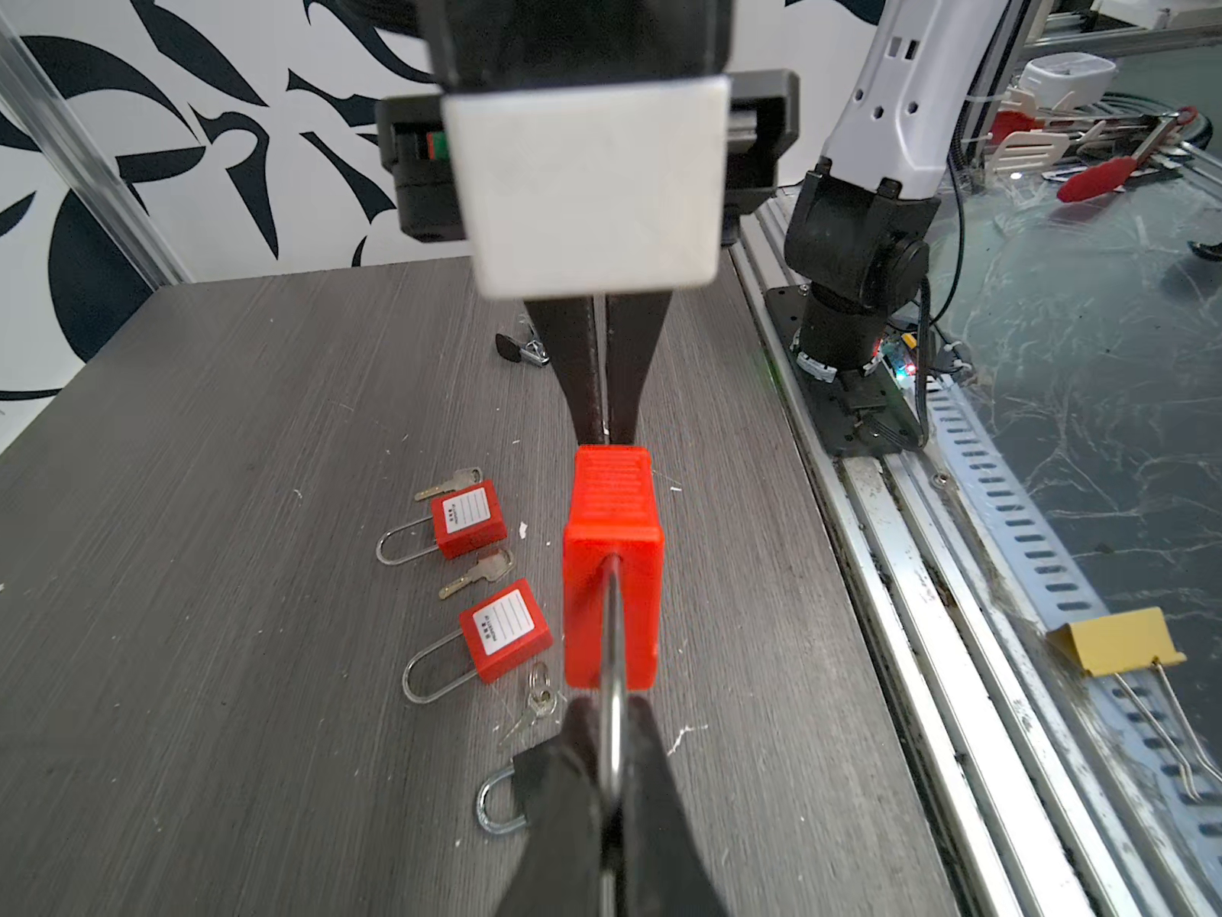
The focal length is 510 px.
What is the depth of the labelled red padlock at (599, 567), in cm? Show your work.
Actual size ≈ 2.0 cm
Opposite edges: (563, 566), (662, 569)
Size in pixels = √((662 − 563)² + (569 − 566)²) = 99 px
Distance from the camera = focal length × actual size / size in pixels = 510 × 2.0 / 99 = 10.3 cm
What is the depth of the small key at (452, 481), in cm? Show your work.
Actual size ≈ 5.2 cm
Opposite edges: (415, 494), (481, 472)
Size in pixels = √((481 − 415)² + (494 − 472)²) = 70 px
Distance from the camera = focal length × actual size / size in pixels = 510 × 5.2 / 70 = 37.9 cm
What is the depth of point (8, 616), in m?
0.361
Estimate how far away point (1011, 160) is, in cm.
62.3
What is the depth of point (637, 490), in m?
0.119
